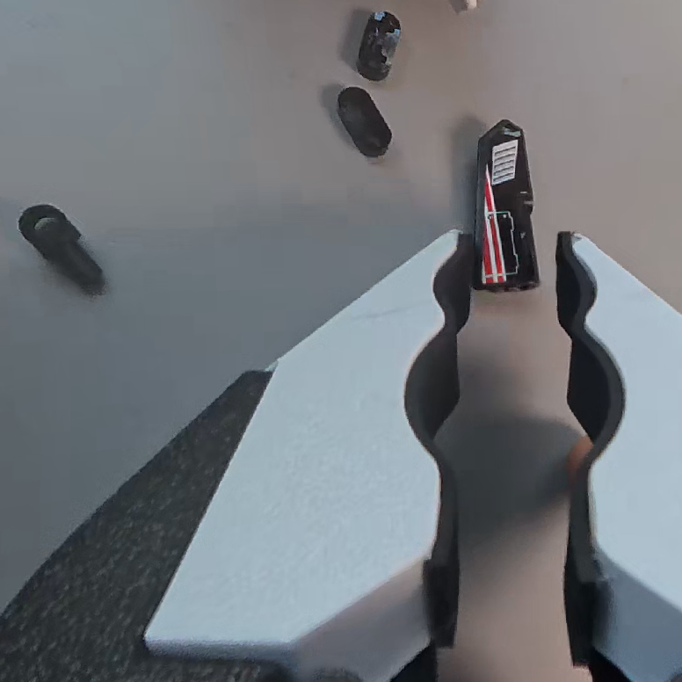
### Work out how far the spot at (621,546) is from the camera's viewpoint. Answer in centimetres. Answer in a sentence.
The spot at (621,546) has a depth from the camera of 6.8 centimetres.

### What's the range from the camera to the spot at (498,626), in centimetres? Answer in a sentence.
The distance between the lens and the spot at (498,626) is 14.2 centimetres.

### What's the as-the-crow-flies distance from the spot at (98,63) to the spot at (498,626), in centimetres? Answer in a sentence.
The Euclidean distance from the spot at (98,63) to the spot at (498,626) measures 14.0 centimetres.

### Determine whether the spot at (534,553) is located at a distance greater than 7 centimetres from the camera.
yes

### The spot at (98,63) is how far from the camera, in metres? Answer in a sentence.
The range from the camera to the spot at (98,63) is 0.158 metres.

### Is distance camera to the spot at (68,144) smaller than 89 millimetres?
no

